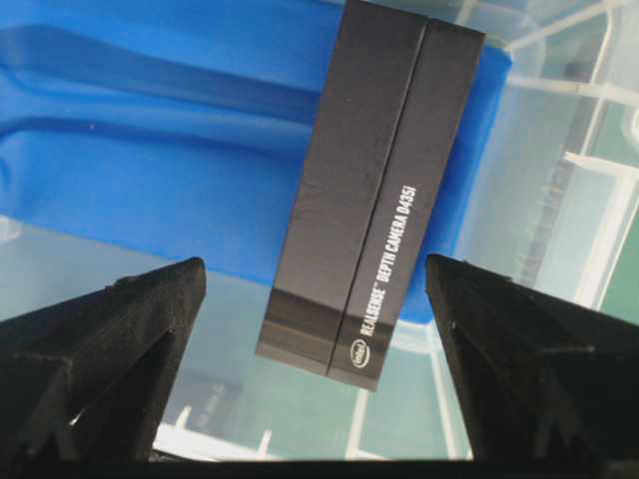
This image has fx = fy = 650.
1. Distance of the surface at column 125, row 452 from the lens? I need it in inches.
The camera is separated from the surface at column 125, row 452 by 4.6 inches.
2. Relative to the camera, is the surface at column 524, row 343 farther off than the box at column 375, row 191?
no
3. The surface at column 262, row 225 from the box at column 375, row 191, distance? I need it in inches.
The Euclidean distance from the surface at column 262, row 225 to the box at column 375, row 191 measures 4.6 inches.
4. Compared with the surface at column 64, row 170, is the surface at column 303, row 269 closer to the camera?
yes
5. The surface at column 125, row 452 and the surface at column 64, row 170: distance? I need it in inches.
Taking depth into account, the surface at column 125, row 452 and the surface at column 64, row 170 are 10.8 inches apart.
